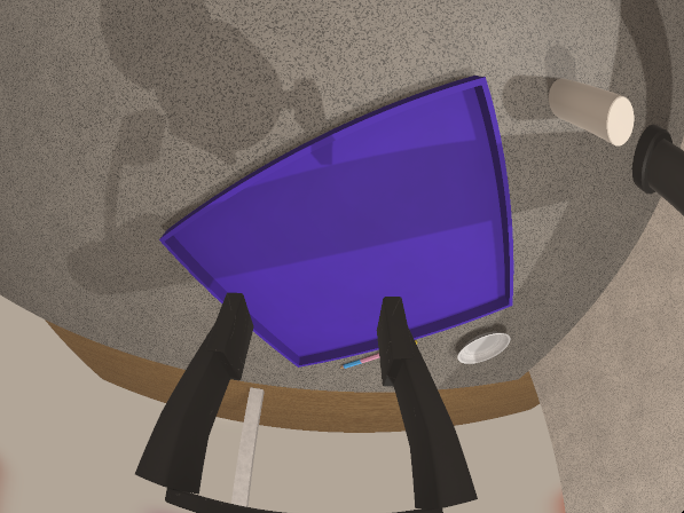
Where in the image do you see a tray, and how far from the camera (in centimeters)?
(364, 228), 23.6 centimeters

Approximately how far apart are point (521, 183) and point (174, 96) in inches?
12.15

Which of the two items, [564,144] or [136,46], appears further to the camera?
[564,144]

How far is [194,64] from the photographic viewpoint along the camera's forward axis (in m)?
0.142

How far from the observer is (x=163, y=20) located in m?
0.112

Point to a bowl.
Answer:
(484,347)

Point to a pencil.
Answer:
[362, 360]

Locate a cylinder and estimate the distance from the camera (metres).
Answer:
[591, 110], 0.107 metres

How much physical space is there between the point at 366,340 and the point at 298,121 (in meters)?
0.283

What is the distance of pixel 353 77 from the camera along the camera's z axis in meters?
0.157

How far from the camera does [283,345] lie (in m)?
0.358

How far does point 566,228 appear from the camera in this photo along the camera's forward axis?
9.16 inches

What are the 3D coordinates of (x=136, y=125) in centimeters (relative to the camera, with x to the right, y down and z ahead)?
(-17.9, -11.5, 16.6)

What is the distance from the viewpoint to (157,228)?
0.237 metres

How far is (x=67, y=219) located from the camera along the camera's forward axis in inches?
8.72

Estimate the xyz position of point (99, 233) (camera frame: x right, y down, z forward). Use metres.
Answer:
(-0.306, -0.029, 0.238)

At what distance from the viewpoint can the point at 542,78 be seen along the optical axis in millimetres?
140

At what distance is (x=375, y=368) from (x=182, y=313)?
311 millimetres

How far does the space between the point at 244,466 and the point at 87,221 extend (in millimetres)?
2687

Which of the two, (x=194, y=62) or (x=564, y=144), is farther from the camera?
(x=564, y=144)

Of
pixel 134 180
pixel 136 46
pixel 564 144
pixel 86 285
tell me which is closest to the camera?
pixel 136 46
